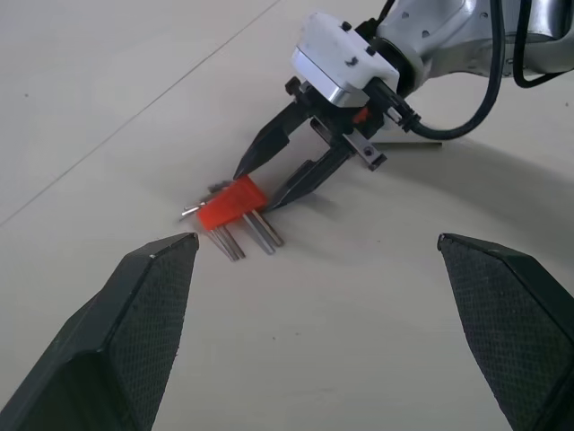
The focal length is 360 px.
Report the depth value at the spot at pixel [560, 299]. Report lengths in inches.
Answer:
Approx. 2.5 in.
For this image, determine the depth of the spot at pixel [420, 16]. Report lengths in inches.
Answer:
Approx. 8.4 in.
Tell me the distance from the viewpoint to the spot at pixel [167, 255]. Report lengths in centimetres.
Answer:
Approx. 8.0 cm.
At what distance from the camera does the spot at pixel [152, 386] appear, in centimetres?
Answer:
Approx. 7.1 cm.
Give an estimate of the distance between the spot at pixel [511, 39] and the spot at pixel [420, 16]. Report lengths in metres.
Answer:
Approx. 0.054 m.
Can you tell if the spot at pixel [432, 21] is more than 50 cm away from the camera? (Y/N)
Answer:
N.
